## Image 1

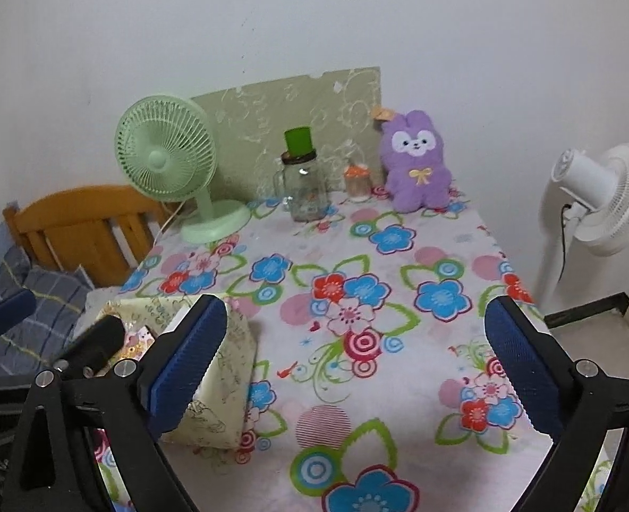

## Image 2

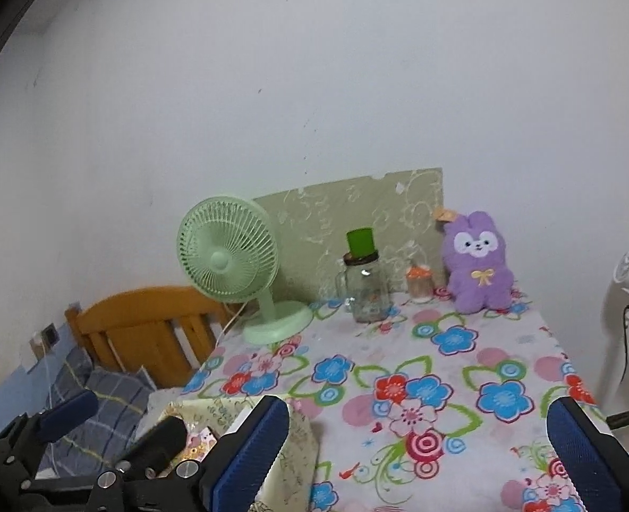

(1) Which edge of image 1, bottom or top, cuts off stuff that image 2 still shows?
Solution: top
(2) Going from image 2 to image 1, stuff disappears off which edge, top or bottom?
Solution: top
